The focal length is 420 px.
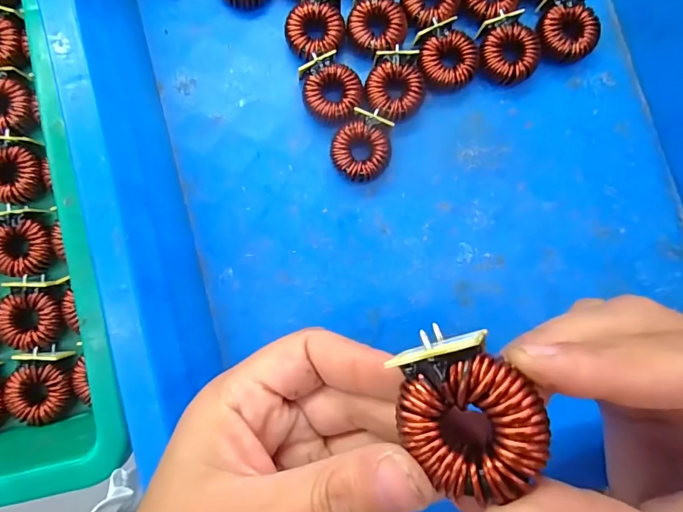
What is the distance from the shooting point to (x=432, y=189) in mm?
267

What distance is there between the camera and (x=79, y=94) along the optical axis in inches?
6.70

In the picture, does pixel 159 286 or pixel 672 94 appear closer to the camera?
pixel 159 286

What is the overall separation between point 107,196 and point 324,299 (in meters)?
0.135

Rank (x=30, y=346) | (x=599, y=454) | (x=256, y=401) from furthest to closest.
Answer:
(x=30, y=346) > (x=599, y=454) > (x=256, y=401)

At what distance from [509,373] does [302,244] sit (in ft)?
0.561

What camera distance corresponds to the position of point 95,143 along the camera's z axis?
0.558 feet

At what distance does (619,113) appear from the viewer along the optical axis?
0.271 m

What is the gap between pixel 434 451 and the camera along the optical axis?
11.3cm

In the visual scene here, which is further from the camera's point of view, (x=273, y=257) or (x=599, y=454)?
(x=273, y=257)

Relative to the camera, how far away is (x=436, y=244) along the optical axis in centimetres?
26.7

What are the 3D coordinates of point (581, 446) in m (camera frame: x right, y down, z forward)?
(0.095, 0.075, 0.175)

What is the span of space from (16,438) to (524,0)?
410 millimetres

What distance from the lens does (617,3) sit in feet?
0.874

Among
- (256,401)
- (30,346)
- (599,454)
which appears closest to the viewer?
(256,401)

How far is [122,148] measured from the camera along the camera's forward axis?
0.185 m

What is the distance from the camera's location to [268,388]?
0.144m

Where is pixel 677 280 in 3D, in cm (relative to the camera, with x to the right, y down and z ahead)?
(20.7, 1.4, 26.8)

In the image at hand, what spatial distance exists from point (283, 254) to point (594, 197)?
199mm

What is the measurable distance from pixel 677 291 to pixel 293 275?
23.7 cm

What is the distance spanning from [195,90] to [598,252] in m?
0.273

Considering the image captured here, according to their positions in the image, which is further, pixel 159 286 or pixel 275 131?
pixel 275 131

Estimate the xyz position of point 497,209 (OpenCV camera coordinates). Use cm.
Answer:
(9.7, -3.0, 26.7)
